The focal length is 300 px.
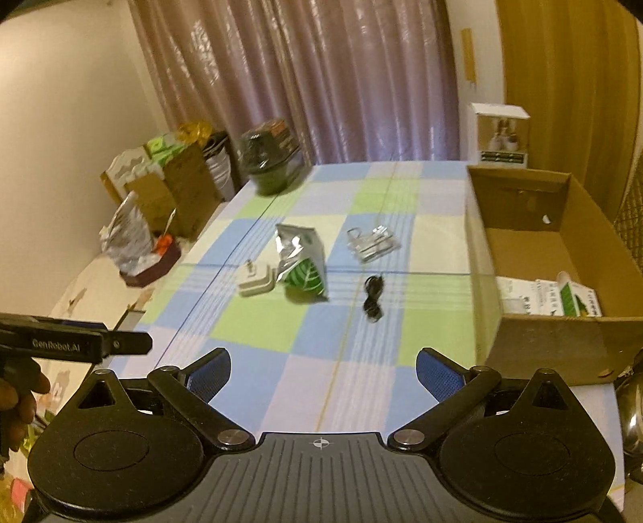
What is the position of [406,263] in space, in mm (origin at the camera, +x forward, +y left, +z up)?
(496, -146, 25)

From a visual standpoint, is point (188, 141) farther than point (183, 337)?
Yes

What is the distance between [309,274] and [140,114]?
2.038m

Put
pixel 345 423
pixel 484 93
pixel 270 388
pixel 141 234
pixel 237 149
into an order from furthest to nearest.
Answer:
pixel 237 149 > pixel 141 234 > pixel 484 93 > pixel 270 388 > pixel 345 423

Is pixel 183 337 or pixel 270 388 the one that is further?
pixel 183 337

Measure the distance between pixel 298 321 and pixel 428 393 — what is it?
220 millimetres

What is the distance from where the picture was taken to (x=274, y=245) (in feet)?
2.034

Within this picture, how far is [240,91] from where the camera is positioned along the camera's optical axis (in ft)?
4.941

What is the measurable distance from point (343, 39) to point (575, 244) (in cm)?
149.6

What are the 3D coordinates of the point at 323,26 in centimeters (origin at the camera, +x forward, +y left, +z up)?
(115.4, -1.4, 130.7)

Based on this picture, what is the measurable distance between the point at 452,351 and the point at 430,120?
147.6cm

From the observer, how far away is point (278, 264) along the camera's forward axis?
566mm

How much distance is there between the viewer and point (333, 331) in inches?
16.77

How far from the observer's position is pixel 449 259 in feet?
1.577

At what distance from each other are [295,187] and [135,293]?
833 millimetres

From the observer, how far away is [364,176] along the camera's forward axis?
0.767 m

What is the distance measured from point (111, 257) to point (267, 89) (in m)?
1.198

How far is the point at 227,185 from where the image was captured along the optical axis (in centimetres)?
176.3

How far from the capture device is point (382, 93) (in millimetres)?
1380

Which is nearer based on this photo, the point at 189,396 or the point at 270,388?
the point at 189,396

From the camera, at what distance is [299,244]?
50.9 cm

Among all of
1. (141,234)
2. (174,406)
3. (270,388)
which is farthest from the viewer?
(141,234)

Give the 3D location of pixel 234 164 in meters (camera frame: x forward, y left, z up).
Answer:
(1.810, 0.565, 0.741)
